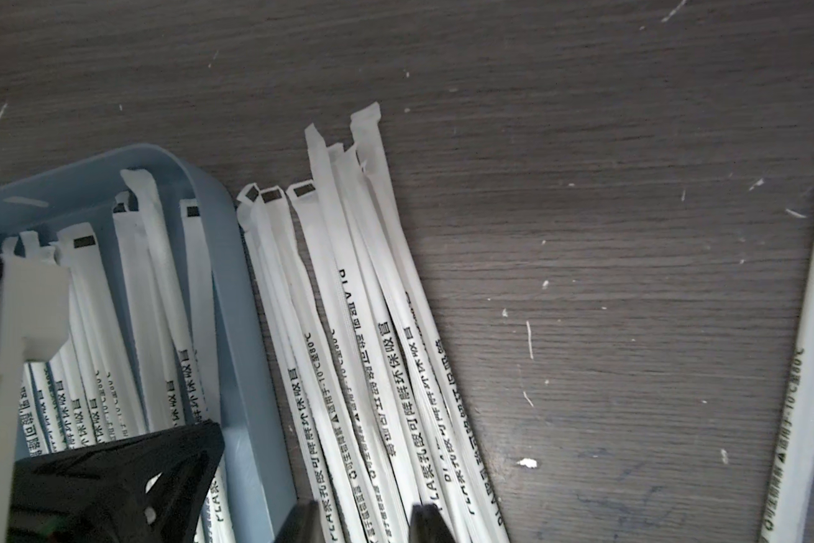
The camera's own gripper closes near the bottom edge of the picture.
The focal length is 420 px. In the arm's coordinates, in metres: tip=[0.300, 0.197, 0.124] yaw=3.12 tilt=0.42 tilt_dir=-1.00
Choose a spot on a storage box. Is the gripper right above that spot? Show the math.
Storage box: pixel (250, 362)
Going straight down, the gripper lands at: (434, 374)
Offset right in the image ≈ -0.087 m
Offset up in the image ≈ 0.003 m
Image right, in the arm's axes = (cos(yaw), sin(yaw)) = (cos(3.12), sin(3.12)) = (-1.000, 0.022)
Image up, in the arm's axes = (-sin(yaw), cos(yaw)) = (-0.022, -1.000)
Move = offset right * image right + offset up * image up = -0.087 * (-1.000, 0.022) + 0.003 * (-0.022, -1.000) = (0.087, -0.005) m
Target = tip + move = (0.300, 0.197) + (0.087, -0.005) = (0.387, 0.192) m
Distance to move = sqrt(0.087^2 + (-0.005)^2) = 0.087 m
Lined up (within 0.02 m)? 0.087 >= 0.02, so no
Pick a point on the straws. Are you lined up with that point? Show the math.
Straws: pixel (169, 323)
Going straight down, the gripper lands at: (434, 374)
Offset right in the image ≈ -0.144 m
Offset up in the image ≈ 0.015 m
Image right, in the arm's axes = (cos(yaw), sin(yaw)) = (cos(3.12), sin(3.12)) = (-1.000, 0.022)
Image up, in the arm's axes = (-sin(yaw), cos(yaw)) = (-0.022, -1.000)
Move = offset right * image right + offset up * image up = -0.144 * (-1.000, 0.022) + 0.015 * (-0.022, -1.000) = (0.144, -0.018) m
Target = tip + move = (0.300, 0.197) + (0.144, -0.018) = (0.444, 0.179) m
Distance to move = sqrt(0.144^2 + (-0.018)^2) = 0.145 m
Lined up (within 0.02 m)? 0.145 >= 0.02, so no
